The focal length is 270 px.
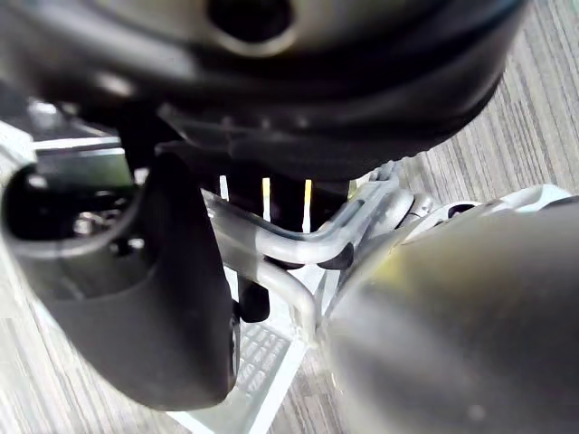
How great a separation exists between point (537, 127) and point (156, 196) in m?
0.732

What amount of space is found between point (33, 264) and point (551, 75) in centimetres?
78.9

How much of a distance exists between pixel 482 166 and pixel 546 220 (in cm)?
57.5

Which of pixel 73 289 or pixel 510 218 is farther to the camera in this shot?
pixel 510 218

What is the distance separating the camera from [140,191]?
0.154 ft

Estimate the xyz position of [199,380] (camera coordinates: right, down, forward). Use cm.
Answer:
(-2.4, 4.1, 7.0)

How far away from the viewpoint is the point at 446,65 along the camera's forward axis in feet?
0.151

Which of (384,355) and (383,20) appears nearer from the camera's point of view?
(383,20)

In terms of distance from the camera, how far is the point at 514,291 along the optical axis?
53mm

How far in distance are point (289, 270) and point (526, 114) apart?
0.682 meters

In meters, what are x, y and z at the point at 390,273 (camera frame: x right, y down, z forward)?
(0.028, 0.015, 0.080)

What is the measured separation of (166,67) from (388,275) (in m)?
0.072

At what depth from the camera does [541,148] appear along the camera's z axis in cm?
54.5

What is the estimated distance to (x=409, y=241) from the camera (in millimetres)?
94

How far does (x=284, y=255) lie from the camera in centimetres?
8.2

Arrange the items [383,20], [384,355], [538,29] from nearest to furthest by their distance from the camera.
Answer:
[383,20] < [384,355] < [538,29]

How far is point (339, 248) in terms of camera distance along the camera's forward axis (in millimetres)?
88

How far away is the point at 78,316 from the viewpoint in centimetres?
4.9

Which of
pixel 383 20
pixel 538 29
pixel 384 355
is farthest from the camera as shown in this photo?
pixel 538 29

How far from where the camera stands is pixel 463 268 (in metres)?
0.064

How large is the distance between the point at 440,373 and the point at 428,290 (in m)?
0.018

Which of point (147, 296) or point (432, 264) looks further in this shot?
point (432, 264)

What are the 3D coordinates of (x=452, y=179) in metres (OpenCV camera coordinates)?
(0.320, -0.083, 0.552)
